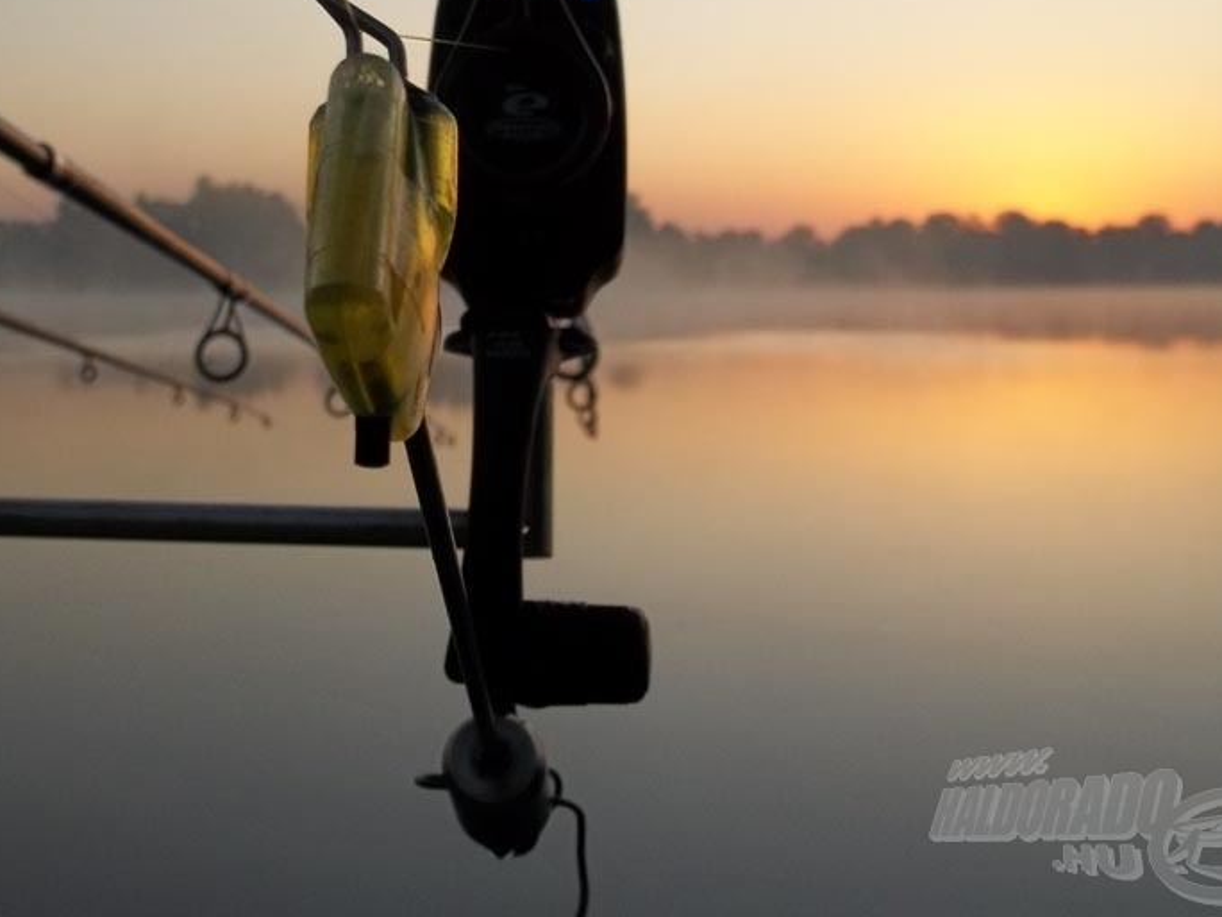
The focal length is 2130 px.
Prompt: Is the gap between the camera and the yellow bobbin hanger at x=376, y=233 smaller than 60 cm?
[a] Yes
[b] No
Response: a

